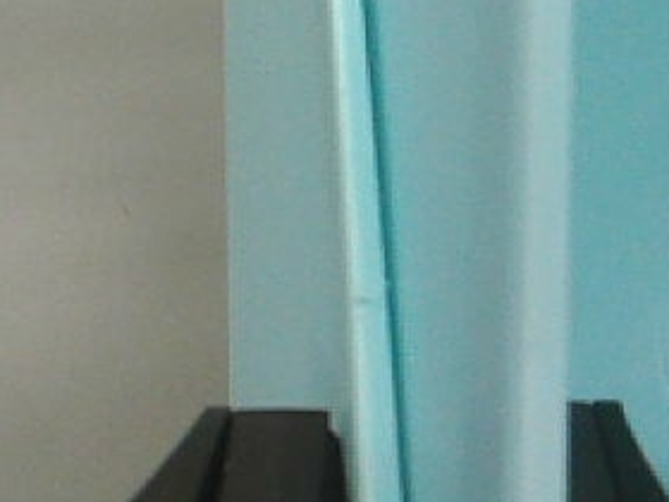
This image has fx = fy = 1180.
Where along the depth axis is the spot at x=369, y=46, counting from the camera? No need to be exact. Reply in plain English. The depth of the spot at x=369, y=46 is 5in.
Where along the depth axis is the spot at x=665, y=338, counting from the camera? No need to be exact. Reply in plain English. The depth of the spot at x=665, y=338 is 9in.
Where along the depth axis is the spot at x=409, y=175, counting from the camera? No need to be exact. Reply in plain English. The depth of the spot at x=409, y=175 is 4in.
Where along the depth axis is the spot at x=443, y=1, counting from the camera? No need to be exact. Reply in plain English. The depth of the spot at x=443, y=1 is 4in.
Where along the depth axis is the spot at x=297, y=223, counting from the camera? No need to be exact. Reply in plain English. The depth of the spot at x=297, y=223 is 6in.
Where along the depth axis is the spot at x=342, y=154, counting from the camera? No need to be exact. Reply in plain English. The depth of the spot at x=342, y=154 is 5in.
